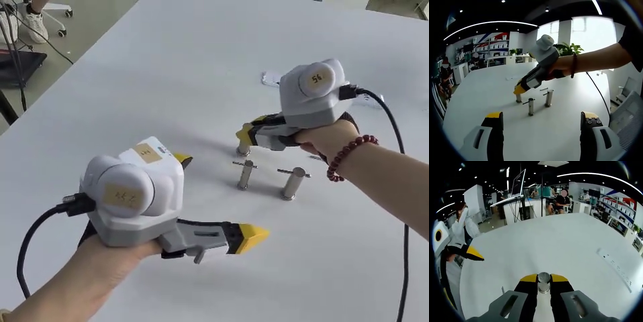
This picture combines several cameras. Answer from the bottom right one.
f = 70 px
Could you check if the end metal pin at (x=544, y=287) is closer to the camera than 9 inches? (yes/no)
Answer: Yes.
How far is the end metal pin at (x=544, y=287) located from the spot at pixel (x=567, y=276) in inches?
Answer: 3.4 inches.
Between the spot at pixel (x=593, y=252) and the spot at pixel (x=486, y=201), which is at greater depth?
Answer: The spot at pixel (x=486, y=201).
